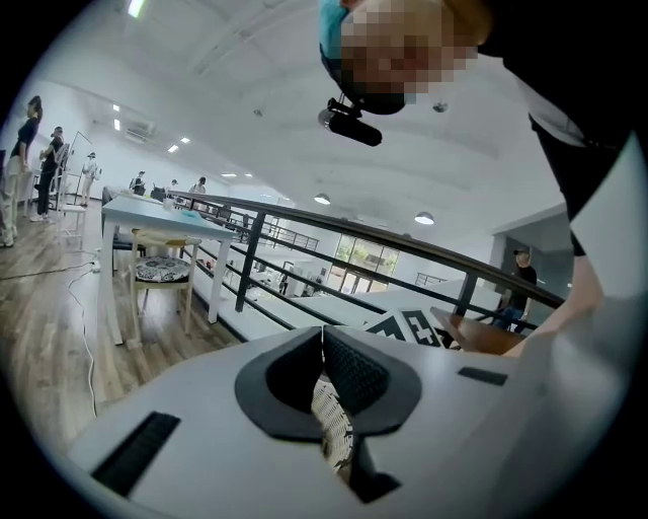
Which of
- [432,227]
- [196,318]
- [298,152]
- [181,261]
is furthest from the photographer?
[432,227]

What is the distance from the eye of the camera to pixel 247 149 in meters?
3.054

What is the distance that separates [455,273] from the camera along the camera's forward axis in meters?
3.514

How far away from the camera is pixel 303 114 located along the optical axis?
2.612 m

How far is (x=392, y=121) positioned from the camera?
2207 mm

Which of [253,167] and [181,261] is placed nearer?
[181,261]

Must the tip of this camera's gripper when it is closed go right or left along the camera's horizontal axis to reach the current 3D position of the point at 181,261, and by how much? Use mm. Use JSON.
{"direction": "left", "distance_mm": 970}

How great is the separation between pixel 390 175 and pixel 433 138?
5.649 feet

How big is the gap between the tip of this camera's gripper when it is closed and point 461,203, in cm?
550.6

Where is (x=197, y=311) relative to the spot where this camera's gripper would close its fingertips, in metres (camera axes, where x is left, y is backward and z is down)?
(1.055, -0.931, 0.423)

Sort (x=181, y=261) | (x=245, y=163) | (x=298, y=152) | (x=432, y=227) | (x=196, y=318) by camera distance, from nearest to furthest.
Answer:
(x=181, y=261) → (x=196, y=318) → (x=245, y=163) → (x=298, y=152) → (x=432, y=227)

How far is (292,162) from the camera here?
434.8cm

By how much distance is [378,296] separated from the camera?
6.649ft

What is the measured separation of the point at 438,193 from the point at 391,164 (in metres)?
1.701

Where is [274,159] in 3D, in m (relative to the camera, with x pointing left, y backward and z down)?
(1.334, -3.830, -2.723)

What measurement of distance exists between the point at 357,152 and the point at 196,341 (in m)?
4.535

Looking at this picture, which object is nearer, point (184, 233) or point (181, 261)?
point (184, 233)

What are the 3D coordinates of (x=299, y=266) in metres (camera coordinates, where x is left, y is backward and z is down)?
(1.251, -8.305, 0.582)

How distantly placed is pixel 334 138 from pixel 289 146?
1.481 meters

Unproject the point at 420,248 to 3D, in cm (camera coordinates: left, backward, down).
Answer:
(-47.8, -66.6, -3.2)

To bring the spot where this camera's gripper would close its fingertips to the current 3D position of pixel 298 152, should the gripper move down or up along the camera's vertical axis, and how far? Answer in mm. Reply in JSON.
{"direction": "up", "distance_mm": 3160}

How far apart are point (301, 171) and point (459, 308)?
545.7 centimetres

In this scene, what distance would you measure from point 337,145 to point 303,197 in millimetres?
2532

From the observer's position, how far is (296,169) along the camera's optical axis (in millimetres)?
4625

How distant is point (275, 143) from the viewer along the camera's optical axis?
3543 millimetres

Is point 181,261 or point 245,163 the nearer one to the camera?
point 181,261

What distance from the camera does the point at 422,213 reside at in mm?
3304
